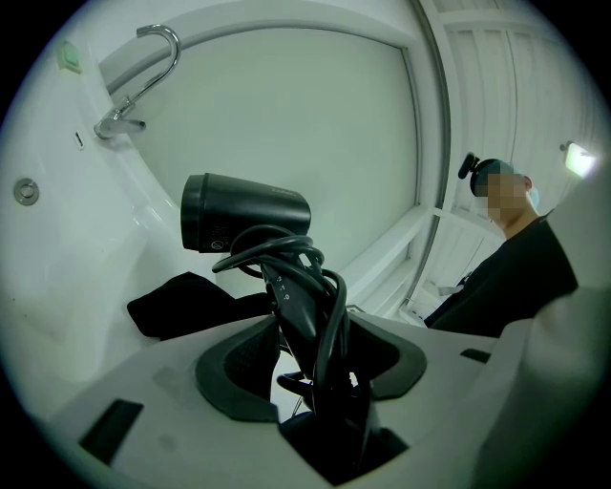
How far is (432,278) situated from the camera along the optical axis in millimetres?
1937

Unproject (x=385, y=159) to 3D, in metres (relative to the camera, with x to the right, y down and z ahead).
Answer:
(0.543, -0.580, 0.843)

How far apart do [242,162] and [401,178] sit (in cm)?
120.9

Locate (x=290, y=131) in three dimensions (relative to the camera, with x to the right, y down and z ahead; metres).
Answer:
(-0.064, -0.457, 0.497)

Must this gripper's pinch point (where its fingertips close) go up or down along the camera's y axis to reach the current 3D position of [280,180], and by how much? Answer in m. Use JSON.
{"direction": "up", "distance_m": 0.326}

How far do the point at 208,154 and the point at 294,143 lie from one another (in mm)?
337

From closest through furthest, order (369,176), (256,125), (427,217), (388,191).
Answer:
(256,125), (369,176), (388,191), (427,217)

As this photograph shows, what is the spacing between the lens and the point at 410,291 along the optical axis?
2.517 m

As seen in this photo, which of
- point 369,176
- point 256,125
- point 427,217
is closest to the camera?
point 256,125

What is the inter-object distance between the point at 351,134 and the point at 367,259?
0.912 m

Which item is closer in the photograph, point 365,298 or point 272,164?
point 272,164

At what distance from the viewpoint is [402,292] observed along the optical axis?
2338 millimetres

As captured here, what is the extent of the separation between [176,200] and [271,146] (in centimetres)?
41.1

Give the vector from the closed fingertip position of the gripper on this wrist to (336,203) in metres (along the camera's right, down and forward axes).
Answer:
(0.165, -0.283, 0.692)

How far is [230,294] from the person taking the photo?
71.8 cm

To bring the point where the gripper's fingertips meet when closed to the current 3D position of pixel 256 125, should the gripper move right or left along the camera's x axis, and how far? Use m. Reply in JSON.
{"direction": "left", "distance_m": 0.192}

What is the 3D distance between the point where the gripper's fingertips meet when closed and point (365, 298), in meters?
1.904

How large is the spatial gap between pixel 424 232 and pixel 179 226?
2.230m

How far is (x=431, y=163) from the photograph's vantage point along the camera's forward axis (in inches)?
38.72

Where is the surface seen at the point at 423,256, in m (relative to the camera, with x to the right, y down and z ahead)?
(1.788, 0.193, 1.853)

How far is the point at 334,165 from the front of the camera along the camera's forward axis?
67.8 cm

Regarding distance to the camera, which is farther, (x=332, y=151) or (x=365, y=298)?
(x=365, y=298)

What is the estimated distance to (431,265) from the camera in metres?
1.780

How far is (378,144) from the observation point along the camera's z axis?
2.468 feet

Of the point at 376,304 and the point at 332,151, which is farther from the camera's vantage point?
the point at 376,304

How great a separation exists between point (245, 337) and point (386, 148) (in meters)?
1.162

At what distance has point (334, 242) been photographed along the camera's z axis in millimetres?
948
